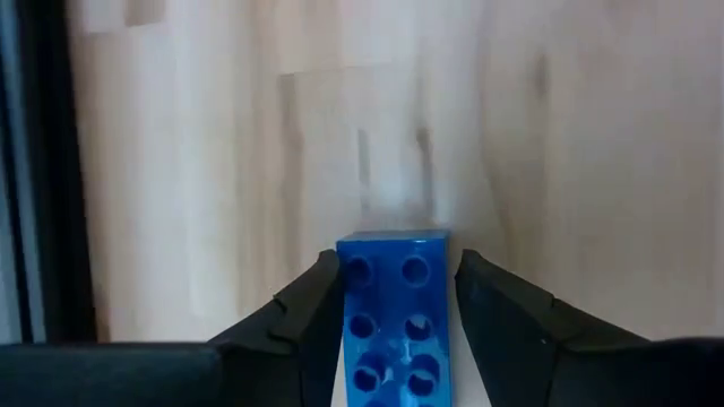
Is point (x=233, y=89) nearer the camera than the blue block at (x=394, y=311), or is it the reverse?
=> The blue block at (x=394, y=311)
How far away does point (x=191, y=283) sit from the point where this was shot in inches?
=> 5.7 inches
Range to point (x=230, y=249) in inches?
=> 5.5 inches
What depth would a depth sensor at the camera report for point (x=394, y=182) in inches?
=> 4.7 inches
